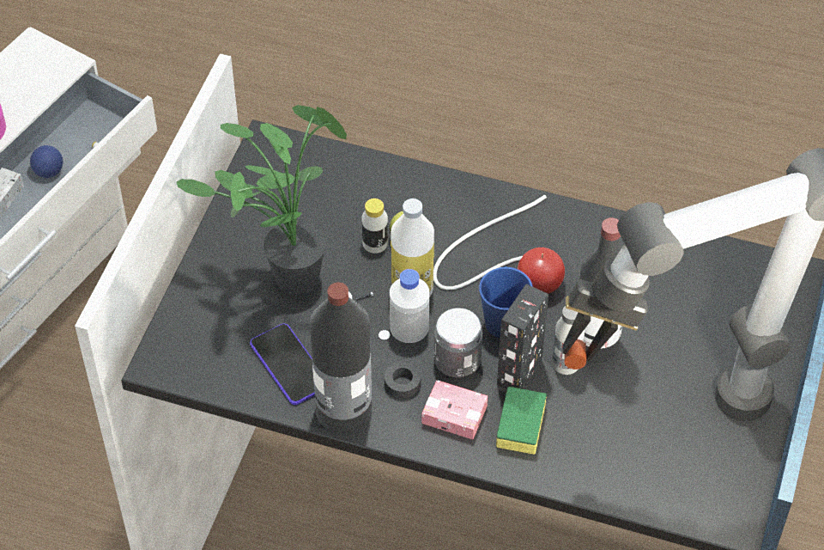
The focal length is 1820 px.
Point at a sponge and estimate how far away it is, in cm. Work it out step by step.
Pixel: (521, 420)
Opposite edges: (514, 450), (527, 390)
Size in pixels = √((527 − 514)² + (450 − 390)²) = 61 px
Real size ≈ 9.9 cm
Depth = focal length × real size / size in pixels = 1820 × 9.9 / 61 = 295.4 cm
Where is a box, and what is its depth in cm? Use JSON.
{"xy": [522, 338], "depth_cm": 274.6}
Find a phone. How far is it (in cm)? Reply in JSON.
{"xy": [286, 362], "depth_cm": 289.6}
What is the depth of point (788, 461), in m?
2.581
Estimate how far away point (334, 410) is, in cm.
277.5
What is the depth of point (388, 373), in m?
2.870
